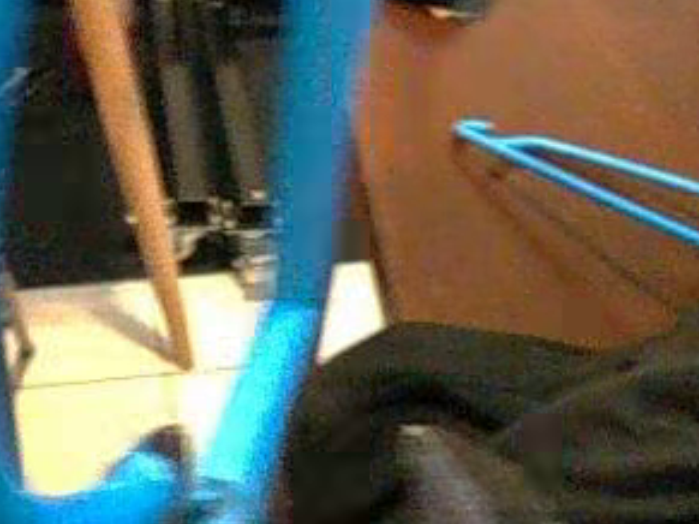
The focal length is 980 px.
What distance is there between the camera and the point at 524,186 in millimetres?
517

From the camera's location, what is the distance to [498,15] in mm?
692

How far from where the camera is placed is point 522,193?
51.2cm

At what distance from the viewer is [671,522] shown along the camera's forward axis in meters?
0.29

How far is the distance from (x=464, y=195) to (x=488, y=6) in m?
0.25

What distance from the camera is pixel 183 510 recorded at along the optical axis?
91mm

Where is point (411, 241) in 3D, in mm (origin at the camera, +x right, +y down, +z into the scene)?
(28, -9, 472)

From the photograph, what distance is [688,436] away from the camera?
31.3 cm

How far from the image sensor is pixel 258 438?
0.369 feet

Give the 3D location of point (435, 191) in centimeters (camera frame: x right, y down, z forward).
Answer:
(4.2, -3.6, 50.9)

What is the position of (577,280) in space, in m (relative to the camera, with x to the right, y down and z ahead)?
(0.102, 0.009, 0.460)

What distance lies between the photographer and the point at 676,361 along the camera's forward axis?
0.33 meters

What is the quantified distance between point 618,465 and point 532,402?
5.8cm

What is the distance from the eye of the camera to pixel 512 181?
1.704ft

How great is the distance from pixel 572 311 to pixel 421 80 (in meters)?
0.22
